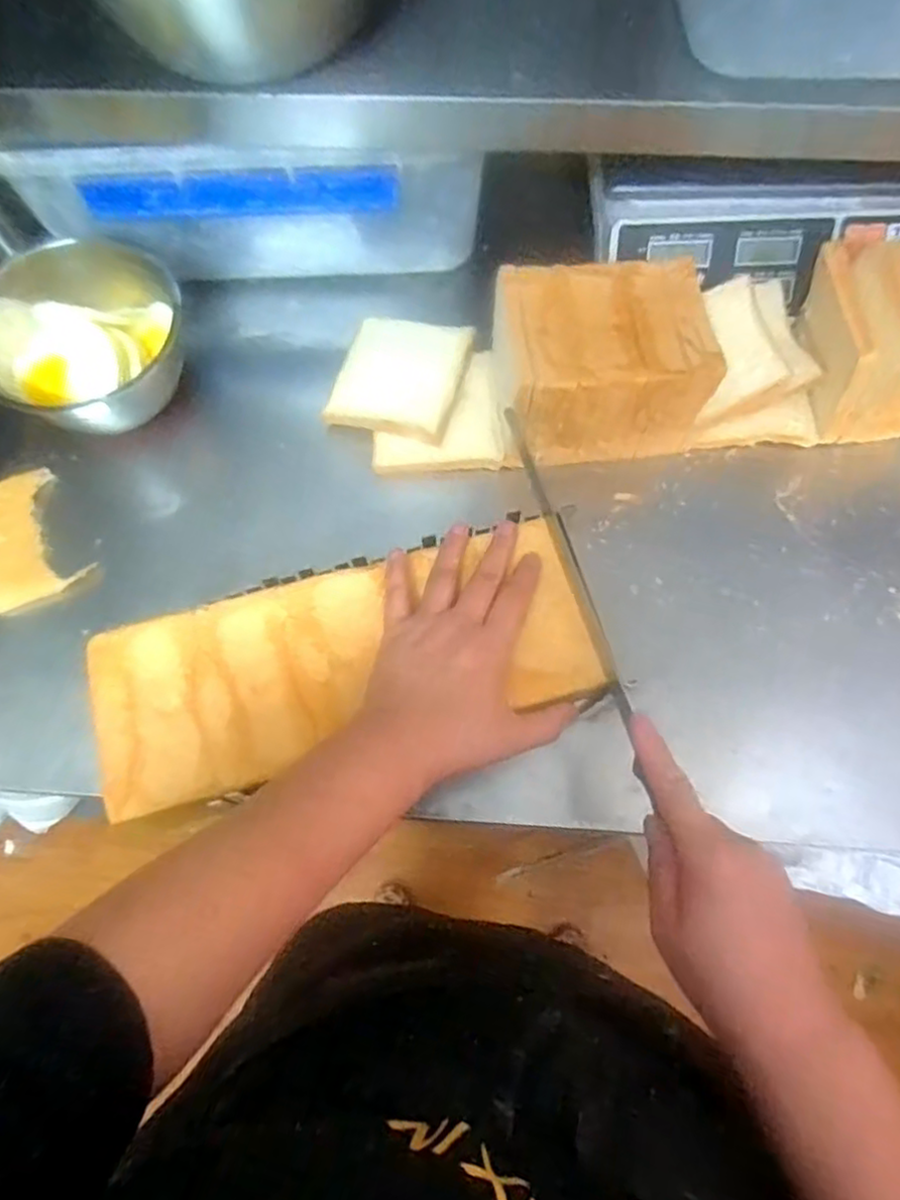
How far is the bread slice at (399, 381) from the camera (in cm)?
60.8
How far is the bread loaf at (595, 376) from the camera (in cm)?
57.6
